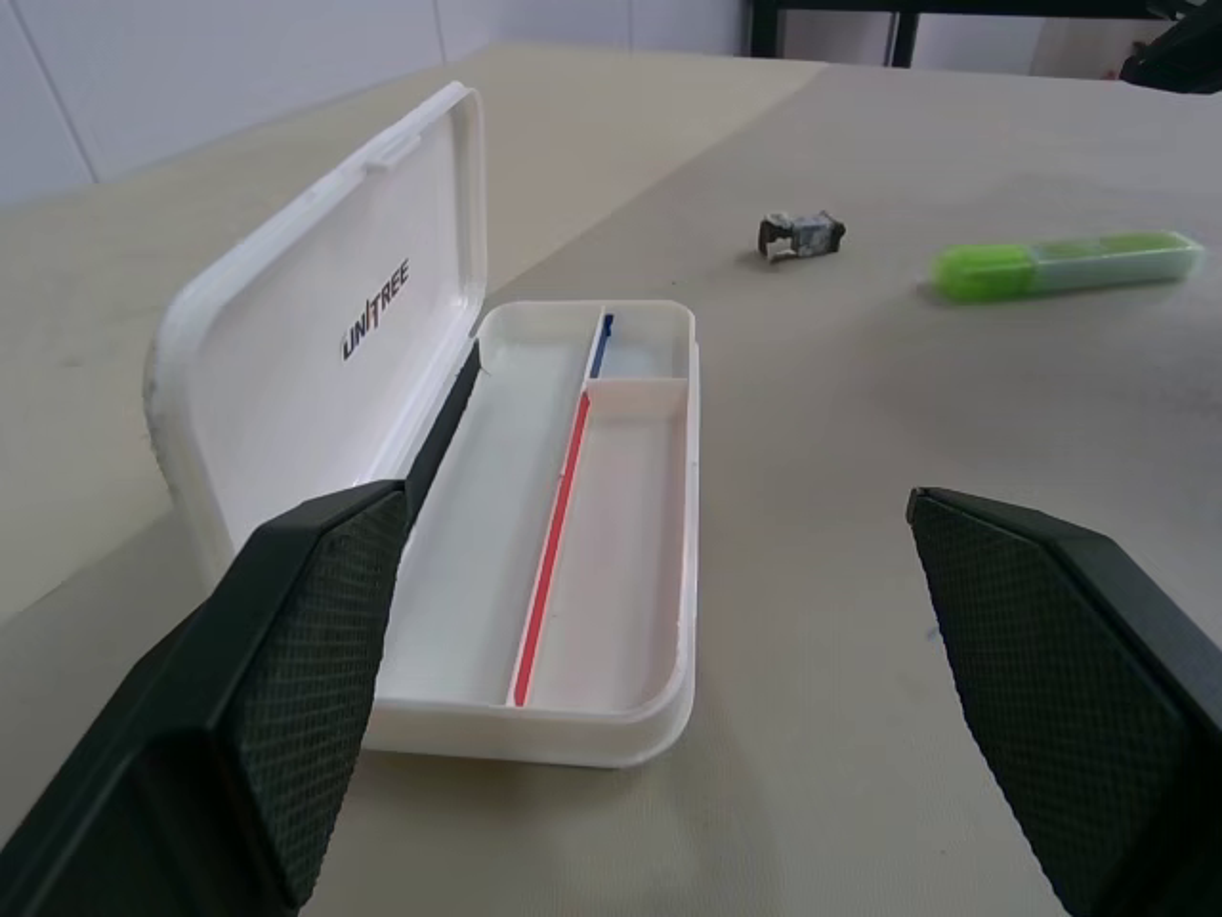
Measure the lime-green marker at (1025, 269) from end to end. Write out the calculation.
True size ≈ 12.2 cm
Endpoints: (930, 277), (1200, 257)
Size in pixels = √((1200 - 930)² + (277 - 257)²) = 271 px
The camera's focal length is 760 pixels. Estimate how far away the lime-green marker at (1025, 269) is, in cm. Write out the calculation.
Distance = focal length × true size / size in pixels = 760 × 12.2 / 271 = 34.2 cm
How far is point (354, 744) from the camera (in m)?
0.080
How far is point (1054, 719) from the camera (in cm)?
7.2
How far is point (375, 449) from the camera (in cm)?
22.0
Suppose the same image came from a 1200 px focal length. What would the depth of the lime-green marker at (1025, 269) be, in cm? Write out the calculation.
Distance = focal length × true size / size in pixels = 1200 × 12.2 / 271 = 54.0 cm
